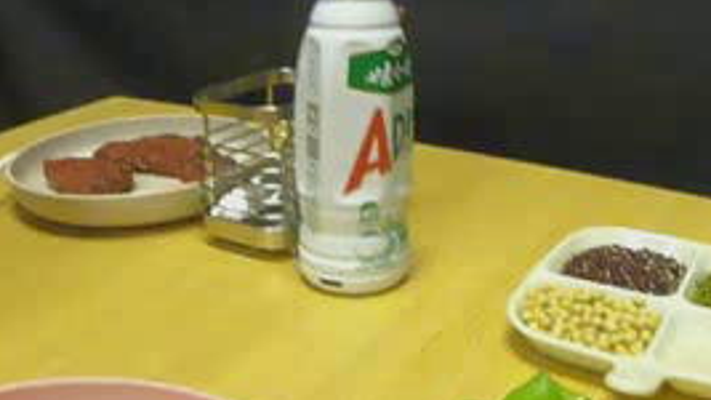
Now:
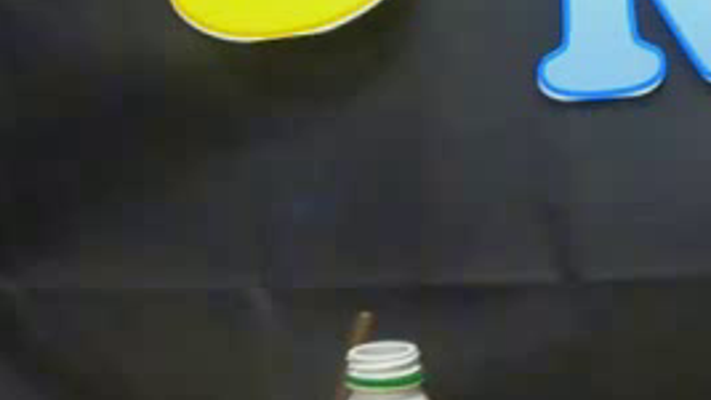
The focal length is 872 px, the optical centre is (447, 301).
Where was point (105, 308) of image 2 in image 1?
out of view
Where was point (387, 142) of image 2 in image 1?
out of view
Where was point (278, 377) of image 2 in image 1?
hidden
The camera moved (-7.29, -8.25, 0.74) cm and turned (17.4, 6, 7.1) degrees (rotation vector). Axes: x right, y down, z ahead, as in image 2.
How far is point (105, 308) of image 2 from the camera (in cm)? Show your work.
Same point in image 1: out of view, so can't triangulate
Estimated depth ≈ 90.1 cm
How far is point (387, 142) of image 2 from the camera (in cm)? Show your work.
Same point in image 1: out of view, so can't triangulate
Estimated depth ≈ 79.0 cm
